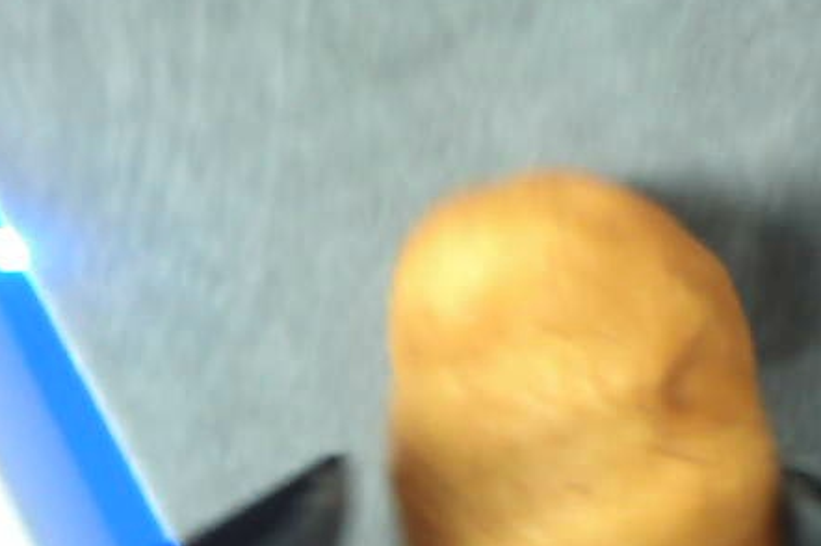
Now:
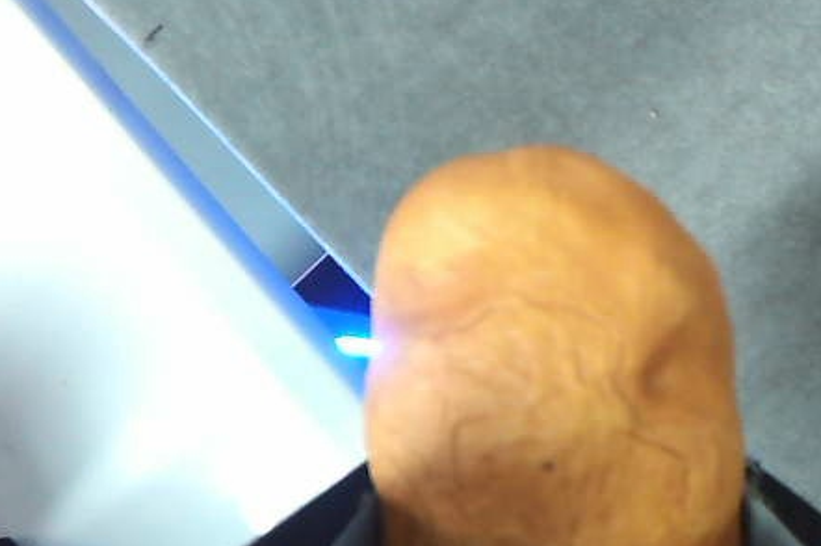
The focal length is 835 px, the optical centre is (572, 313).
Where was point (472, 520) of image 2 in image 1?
moved
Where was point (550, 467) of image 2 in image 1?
moved
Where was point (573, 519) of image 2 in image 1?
moved
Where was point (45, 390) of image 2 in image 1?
out of view
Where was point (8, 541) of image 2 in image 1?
out of view
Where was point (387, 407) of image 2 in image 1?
moved
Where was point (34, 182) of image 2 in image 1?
out of view
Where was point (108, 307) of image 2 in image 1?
out of view
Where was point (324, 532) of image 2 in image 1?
on the gripper
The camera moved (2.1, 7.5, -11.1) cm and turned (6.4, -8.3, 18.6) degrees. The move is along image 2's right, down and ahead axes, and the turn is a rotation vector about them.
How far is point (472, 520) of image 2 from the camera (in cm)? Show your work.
Same point in image 1: it moved, so can't triangulate
Estimated depth ≈ 10.1 cm
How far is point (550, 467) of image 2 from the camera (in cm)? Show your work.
Same point in image 1: it moved, so can't triangulate
Estimated depth ≈ 9.9 cm
